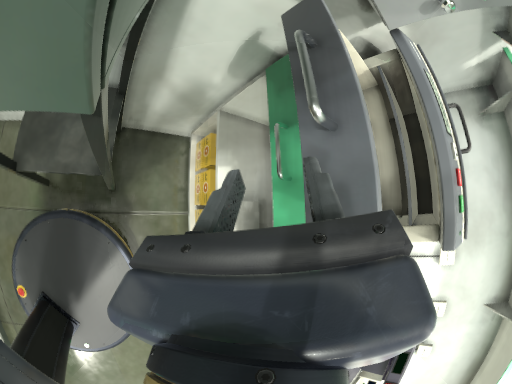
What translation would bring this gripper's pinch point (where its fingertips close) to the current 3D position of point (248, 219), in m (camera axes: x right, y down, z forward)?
(-0.042, 0.120, 0.580)

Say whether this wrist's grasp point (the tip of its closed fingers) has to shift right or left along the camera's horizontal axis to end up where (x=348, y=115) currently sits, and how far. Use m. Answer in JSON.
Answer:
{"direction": "right", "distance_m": 0.075}

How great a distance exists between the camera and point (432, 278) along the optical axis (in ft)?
1.60

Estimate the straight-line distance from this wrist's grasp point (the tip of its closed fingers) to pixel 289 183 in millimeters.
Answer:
263

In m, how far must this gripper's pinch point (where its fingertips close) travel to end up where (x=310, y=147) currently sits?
0.07

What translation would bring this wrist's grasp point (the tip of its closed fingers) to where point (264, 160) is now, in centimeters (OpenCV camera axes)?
(2.4, -12.5, 69.5)

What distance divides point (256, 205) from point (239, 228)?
121 millimetres

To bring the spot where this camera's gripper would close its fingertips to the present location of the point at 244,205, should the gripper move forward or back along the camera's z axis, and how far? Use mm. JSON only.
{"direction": "forward", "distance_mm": 574}

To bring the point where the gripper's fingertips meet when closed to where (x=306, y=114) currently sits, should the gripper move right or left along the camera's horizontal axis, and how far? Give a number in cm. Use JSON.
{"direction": "right", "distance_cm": 4.3}

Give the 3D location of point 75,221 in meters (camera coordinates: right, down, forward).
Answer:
(-0.620, 0.101, 0.453)

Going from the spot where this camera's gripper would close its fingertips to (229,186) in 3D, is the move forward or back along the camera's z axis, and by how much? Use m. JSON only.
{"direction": "back", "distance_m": 0.021}

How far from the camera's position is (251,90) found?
1.949ft

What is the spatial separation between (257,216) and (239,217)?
8.8 cm

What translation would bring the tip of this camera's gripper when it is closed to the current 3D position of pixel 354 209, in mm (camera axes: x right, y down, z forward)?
(74, 30, 1)

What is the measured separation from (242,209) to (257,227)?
10.2cm

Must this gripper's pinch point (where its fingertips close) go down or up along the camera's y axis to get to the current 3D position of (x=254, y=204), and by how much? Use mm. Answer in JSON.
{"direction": "down", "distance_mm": 64}

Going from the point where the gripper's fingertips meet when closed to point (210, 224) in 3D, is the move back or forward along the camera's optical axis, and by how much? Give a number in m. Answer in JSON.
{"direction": "back", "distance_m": 0.053}

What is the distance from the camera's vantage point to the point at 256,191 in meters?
0.80

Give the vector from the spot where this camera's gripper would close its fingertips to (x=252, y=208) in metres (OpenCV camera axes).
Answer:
(-0.027, 0.079, 0.597)

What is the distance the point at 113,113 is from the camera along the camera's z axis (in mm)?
476
